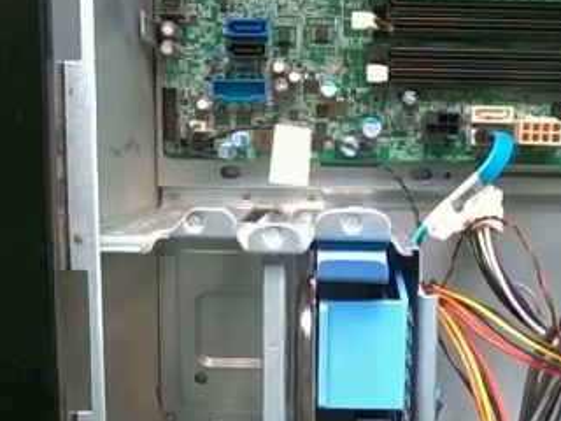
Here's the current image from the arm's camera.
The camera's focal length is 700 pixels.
At what distance from the camera does the surface at (367,76) appear, in inches? Number only.

11.9

The surface at (533,207) vs the surface at (49,416), which is nearer the lens?

surface at (49,416)

Give the depth of the surface at (498,202) relative to the camera. I need it in inches. Number only.

12.1

The surface at (500,179) and the surface at (32,279): which one is nearer to the camera?

surface at (32,279)

